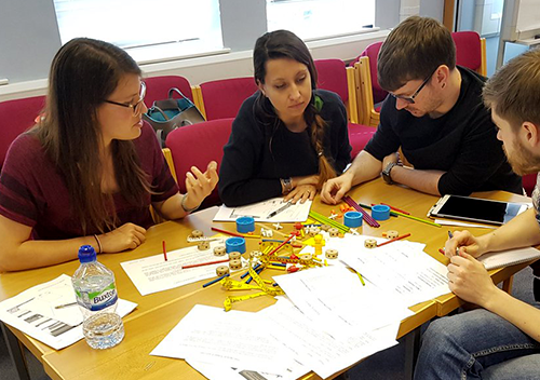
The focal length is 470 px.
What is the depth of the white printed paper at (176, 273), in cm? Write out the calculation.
Endpoints: (129, 278), (227, 255)
Real size ~ 29.3 cm
Size in pixels = sqrt((227 - 129)**2 + (278 - 255)**2) = 101 px
Distance from the camera = focal length * real size / size in pixels = 470 * 29.3 / 101 = 136.3 cm
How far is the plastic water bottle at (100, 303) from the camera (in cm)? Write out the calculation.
Endpoints: (84, 244), (108, 349)
Real size ~ 24.5 cm
Size in pixels = sqrt((108 - 84)**2 + (349 - 244)**2) = 108 px
Distance from the camera = focal length * real size / size in pixels = 470 * 24.5 / 108 = 106.6 cm
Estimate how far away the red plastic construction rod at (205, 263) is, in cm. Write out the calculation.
Endpoints: (181, 267), (229, 260)
Real size ~ 14.4 cm
Size in pixels = sqrt((229 - 181)**2 + (267 - 260)**2) = 49 px
Distance from the camera = focal length * real size / size in pixels = 470 * 14.4 / 49 = 138.1 cm
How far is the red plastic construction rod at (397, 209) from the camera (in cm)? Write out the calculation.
Endpoints: (380, 203), (409, 214)
Real size ~ 11.1 cm
Size in pixels = sqrt((409 - 380)**2 + (214 - 203)**2) = 31 px
Distance from the camera = focal length * real size / size in pixels = 470 * 11.1 / 31 = 168.3 cm
